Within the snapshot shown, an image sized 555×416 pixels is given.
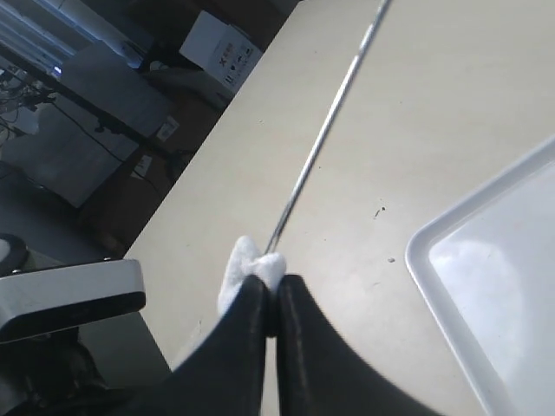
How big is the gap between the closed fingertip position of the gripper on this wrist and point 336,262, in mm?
356

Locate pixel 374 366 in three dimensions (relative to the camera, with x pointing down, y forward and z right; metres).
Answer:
(0.152, 0.372, 0.085)

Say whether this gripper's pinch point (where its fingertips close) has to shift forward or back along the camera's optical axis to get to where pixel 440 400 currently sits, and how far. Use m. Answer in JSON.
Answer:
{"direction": "forward", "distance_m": 0.199}

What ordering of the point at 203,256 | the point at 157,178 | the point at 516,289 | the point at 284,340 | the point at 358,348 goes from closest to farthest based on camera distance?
the point at 284,340 < the point at 516,289 < the point at 358,348 < the point at 203,256 < the point at 157,178

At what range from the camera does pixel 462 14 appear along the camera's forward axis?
0.544 meters

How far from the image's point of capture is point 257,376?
0.236 ft

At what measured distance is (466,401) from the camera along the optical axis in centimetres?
30.6

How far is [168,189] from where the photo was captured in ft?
6.318

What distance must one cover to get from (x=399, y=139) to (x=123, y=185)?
159.2 centimetres

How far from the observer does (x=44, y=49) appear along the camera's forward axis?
11.750 feet

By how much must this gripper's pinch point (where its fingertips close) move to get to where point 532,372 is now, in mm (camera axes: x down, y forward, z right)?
(90, 167, 171)

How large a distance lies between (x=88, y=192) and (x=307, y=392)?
196.4cm

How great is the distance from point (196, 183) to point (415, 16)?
1.596 ft

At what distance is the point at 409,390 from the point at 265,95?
2.021 feet

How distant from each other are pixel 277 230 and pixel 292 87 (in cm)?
31.6

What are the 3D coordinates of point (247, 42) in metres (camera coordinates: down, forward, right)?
(-0.599, 1.748, -0.117)

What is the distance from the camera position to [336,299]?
43.9 cm

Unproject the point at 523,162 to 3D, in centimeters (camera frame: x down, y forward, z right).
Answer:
(-2.3, 36.6, 20.9)

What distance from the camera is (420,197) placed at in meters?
0.435

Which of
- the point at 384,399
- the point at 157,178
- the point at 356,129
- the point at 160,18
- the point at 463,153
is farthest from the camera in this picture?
the point at 160,18

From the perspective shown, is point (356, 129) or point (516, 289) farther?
point (356, 129)

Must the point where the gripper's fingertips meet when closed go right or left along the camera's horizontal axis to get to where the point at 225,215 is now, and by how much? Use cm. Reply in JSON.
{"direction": "left", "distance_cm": 8.1}

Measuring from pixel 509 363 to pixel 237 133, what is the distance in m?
0.631

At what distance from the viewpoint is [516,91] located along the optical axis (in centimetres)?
42.2

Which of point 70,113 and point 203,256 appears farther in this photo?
point 70,113

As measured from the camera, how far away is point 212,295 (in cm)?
59.9
